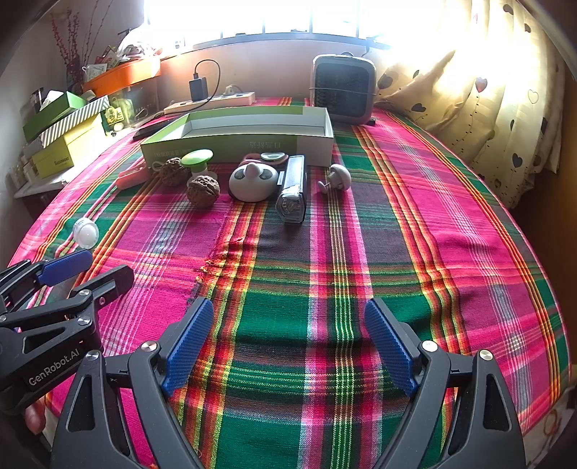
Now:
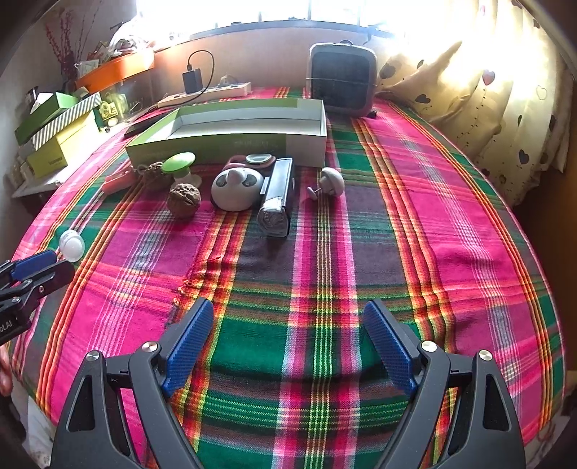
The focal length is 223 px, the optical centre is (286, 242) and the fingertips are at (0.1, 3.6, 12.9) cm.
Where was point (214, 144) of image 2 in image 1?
[228, 143]
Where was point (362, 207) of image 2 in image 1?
[367, 200]
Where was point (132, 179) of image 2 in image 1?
[146, 174]
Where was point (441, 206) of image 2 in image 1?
[438, 201]
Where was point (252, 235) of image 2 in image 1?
[270, 221]
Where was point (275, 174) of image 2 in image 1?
[290, 168]
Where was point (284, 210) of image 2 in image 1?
[301, 197]
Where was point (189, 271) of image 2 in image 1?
[211, 253]
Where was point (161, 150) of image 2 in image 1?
[175, 149]
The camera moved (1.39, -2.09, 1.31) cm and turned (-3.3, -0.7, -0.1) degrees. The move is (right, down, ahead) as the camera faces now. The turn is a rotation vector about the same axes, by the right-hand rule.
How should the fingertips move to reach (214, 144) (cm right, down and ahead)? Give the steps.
In image 1: (228, 143)
Lens distortion: too large to triangulate
Depth by eye ≈ 20.0 cm
Right of the camera ≈ -7.3 cm
Down from the camera ≈ -9.9 cm
From the fingertips = (right, down, depth) − fingertips = (-7.3, -9.9, 20.0) − (0.1, 3.6, 12.9) = (-7.4, -13.5, 7.1) cm
Between the fingers? no
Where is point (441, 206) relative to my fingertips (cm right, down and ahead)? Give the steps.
In image 1: (438, 201)
Lens distortion: too large to triangulate
Depth by eye ≈ 17.9 cm
Right of the camera ≈ 15.3 cm
Down from the camera ≈ -3.5 cm
From the fingertips = (right, down, depth) − fingertips = (15.3, -3.5, 17.9) − (0.1, 3.6, 12.9) = (15.2, -7.1, 5.0) cm
Between the fingers? no
